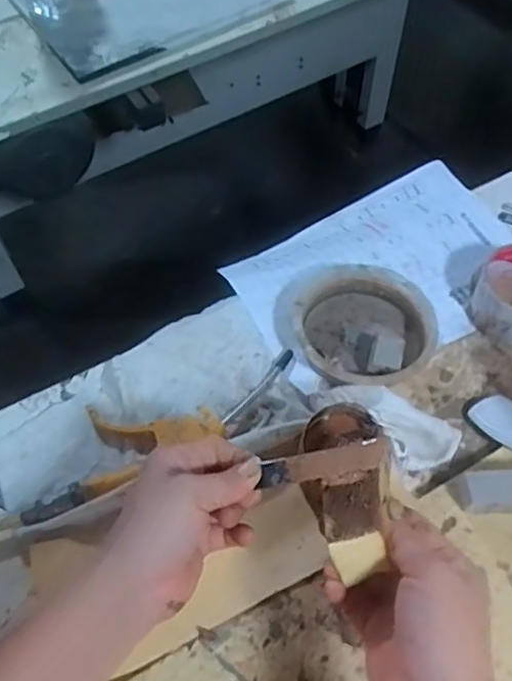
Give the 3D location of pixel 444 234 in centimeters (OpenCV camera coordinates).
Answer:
(20.0, -11.4, 66.5)

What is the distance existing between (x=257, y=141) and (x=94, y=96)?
1.018 meters

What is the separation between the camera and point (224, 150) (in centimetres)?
167.4

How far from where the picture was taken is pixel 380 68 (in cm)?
168.5

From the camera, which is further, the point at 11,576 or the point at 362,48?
the point at 362,48

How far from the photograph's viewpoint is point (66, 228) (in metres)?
1.454

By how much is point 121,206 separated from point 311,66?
0.601 m

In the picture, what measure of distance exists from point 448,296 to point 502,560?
25.1 centimetres

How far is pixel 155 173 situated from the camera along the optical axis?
5.092 ft

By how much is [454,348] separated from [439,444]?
0.368 ft

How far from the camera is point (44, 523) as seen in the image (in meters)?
0.505

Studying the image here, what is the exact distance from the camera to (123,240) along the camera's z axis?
158.6 cm

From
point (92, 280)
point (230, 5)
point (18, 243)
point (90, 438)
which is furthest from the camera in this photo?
point (92, 280)

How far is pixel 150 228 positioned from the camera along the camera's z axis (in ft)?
5.336

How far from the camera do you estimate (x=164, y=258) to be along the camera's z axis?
1.710 m

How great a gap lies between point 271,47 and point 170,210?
19.38 inches

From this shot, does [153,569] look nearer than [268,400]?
Yes

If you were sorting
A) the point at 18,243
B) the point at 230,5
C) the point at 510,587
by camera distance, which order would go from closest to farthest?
the point at 510,587 → the point at 230,5 → the point at 18,243

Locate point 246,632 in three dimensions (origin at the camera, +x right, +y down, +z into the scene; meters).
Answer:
(-0.007, 0.212, 0.466)

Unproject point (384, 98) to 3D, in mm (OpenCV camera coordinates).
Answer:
(371, -700, 1773)

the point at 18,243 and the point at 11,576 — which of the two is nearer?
the point at 11,576

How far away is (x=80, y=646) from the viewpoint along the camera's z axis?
34.6 centimetres

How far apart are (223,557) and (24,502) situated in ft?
0.583
